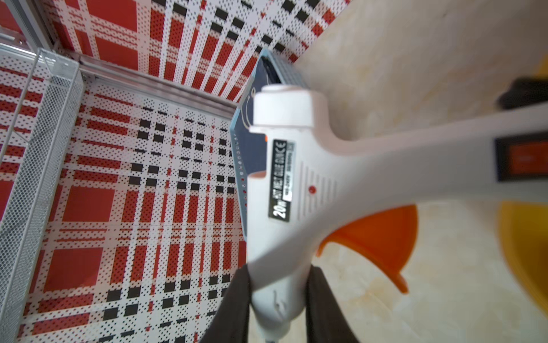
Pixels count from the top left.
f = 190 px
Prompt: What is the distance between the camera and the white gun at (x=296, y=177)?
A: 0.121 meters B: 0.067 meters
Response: B

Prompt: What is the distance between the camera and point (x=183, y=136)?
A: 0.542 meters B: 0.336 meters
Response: A

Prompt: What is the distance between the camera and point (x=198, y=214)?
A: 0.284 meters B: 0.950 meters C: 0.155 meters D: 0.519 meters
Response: D

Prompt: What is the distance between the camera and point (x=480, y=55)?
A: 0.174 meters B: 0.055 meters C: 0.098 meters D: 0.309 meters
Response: A

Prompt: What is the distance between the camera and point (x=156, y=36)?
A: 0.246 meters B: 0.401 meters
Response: B

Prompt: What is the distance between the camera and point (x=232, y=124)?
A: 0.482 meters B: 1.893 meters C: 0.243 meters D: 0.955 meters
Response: A

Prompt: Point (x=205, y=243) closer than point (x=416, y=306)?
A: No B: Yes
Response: A

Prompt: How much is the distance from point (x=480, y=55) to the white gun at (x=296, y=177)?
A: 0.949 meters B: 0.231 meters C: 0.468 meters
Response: B

